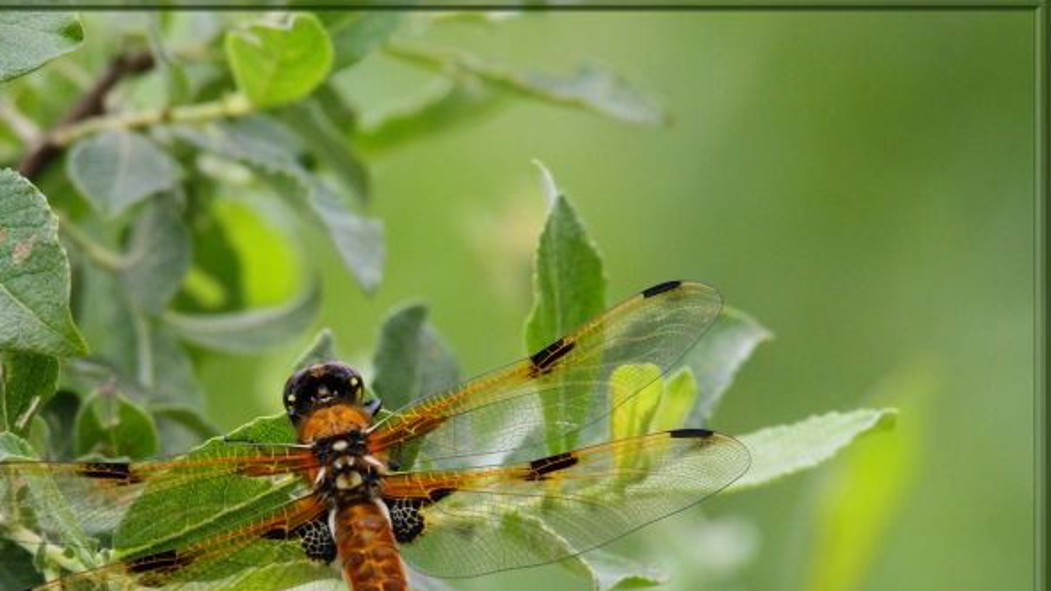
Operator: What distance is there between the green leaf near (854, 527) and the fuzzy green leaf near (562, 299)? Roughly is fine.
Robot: I get 99 millimetres.
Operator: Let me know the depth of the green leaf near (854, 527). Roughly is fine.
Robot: 314 millimetres, roughly.
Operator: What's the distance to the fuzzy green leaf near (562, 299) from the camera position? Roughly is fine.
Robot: 228 millimetres or so.
